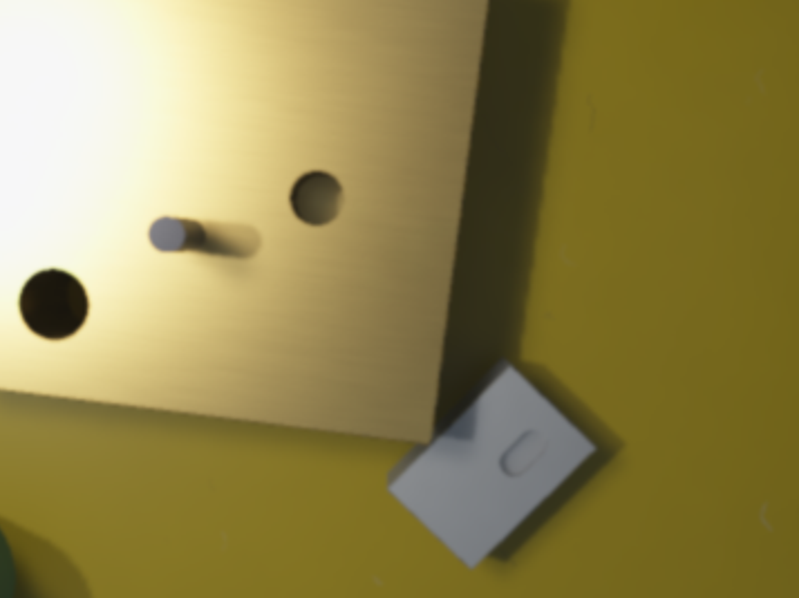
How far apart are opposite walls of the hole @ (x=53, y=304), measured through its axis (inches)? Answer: 1.0 inches.
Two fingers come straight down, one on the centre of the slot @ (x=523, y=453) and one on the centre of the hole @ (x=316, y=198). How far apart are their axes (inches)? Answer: 4.8 inches.
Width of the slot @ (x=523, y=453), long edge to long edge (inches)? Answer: 0.4 inches.
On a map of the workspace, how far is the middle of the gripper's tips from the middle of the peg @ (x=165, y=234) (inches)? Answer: 3.5 inches.
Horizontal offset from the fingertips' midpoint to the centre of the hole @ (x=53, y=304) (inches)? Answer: 4.6 inches.
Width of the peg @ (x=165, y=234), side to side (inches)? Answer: 0.5 inches.
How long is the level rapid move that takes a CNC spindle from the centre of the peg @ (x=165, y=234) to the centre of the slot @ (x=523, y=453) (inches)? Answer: 5.7 inches.
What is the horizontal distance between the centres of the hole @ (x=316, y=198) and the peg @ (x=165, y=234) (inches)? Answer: 1.8 inches.
